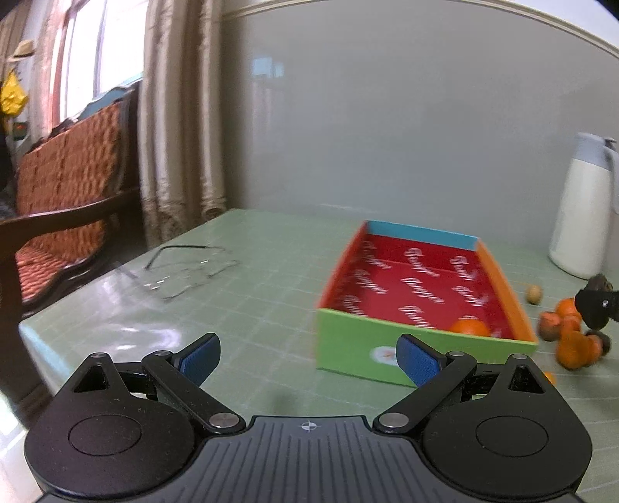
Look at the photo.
| depth of the point at (338, 405) (millimetres) | 192 |
| depth of the point at (74, 182) (millimetres) | 730 |
| depth of the point at (389, 383) (millimetres) | 210 |
| depth of the point at (522, 125) (millimetres) | 418 |
| depth of the point at (406, 83) (millimetres) | 484 |
